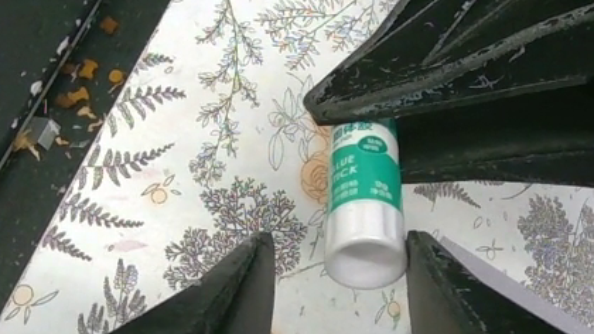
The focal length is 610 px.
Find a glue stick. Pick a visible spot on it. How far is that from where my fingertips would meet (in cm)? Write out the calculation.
Where the fingertips would meet: pixel (337, 246), depth ≈ 14.9 cm
Glue stick: pixel (367, 227), depth ≈ 14.2 cm
Ahead = object depth - fingertip depth = 14.2 - 14.9 = -0.7 cm
Right of the fingertips ≈ 0.7 cm
Down from the fingertips ≈ -0.5 cm
Total distance = √(ahead² + right² + down²) = √((-0.7)² + 0.7² + (-0.5)²) = 1.1 cm
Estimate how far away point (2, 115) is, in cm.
27.4
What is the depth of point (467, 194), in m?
0.384
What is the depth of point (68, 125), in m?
0.303
